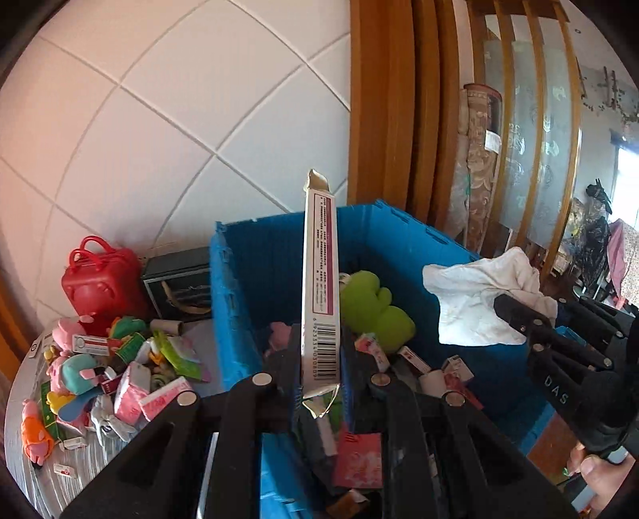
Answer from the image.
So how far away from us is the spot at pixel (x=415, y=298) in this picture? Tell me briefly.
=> I'd say 20.0 inches.
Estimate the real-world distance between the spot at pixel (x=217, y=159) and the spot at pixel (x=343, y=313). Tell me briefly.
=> Roughly 22.6 inches.
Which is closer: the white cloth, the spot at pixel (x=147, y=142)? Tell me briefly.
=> the white cloth
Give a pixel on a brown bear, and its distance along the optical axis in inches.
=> I can't tell, because I don't see any brown bear.
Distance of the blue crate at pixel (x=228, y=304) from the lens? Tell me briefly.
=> Roughly 10.3 inches.
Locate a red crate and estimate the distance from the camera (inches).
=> I can't find the red crate in this picture.
